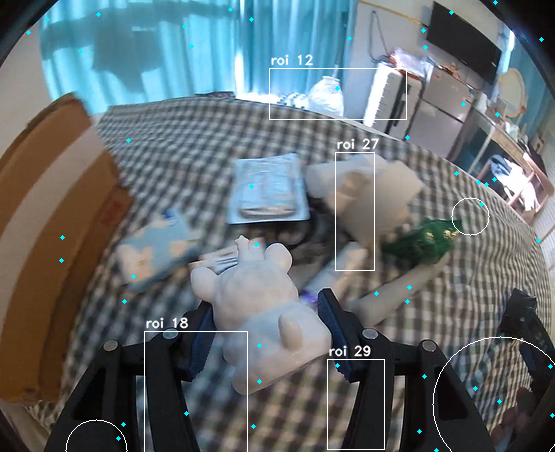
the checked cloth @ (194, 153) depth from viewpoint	239 mm
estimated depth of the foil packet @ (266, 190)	202 mm
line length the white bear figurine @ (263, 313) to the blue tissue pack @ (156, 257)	122 mm
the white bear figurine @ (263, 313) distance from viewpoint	82 mm
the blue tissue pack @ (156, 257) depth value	160 mm
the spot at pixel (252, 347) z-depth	70 mm
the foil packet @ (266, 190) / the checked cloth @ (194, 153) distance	115 mm
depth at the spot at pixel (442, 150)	1124 mm
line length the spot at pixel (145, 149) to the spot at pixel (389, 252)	330 mm
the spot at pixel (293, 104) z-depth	1270 mm
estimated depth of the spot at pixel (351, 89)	1364 mm
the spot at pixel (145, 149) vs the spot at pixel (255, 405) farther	the spot at pixel (145, 149)
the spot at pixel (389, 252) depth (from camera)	183 mm
